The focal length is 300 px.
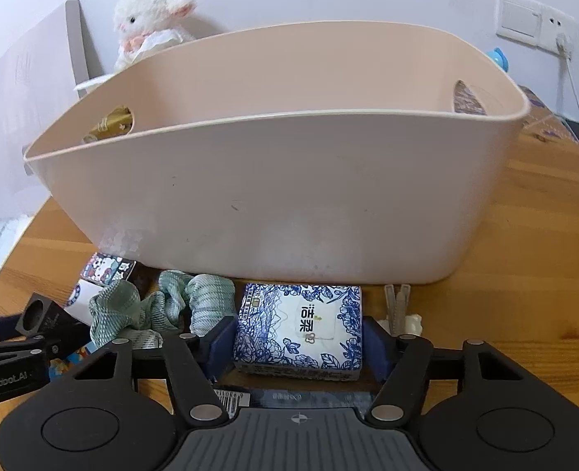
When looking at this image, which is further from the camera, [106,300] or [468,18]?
[468,18]

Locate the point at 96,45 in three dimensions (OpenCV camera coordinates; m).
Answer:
(-0.432, -0.431, 0.491)

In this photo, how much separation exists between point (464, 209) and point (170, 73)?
0.302 meters

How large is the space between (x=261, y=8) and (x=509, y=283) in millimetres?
529

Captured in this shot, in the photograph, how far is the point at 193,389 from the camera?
6.5 centimetres

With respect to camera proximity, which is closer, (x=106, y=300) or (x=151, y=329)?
(x=106, y=300)

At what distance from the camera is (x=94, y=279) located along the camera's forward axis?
7.60 inches

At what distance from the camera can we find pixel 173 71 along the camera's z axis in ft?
0.905

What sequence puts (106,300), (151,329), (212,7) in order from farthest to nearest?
1. (212,7)
2. (151,329)
3. (106,300)

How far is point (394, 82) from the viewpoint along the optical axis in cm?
24.9

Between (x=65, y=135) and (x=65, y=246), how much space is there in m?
0.131

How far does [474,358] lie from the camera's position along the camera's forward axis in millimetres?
73

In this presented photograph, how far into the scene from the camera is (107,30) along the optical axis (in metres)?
0.465

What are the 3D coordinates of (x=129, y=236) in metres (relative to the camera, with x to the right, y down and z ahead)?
(-0.099, -0.001, 0.173)

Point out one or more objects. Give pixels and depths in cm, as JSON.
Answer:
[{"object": "dark barcoded packet", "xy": [293, 399], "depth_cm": 10.9}, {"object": "grey clip", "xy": [397, 305], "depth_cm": 16.1}, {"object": "blue-and-white floral tissue pack", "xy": [300, 329], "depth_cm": 13.2}]

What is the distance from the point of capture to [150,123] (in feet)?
0.946

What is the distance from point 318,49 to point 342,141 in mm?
204

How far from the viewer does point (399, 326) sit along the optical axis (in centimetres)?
15.3
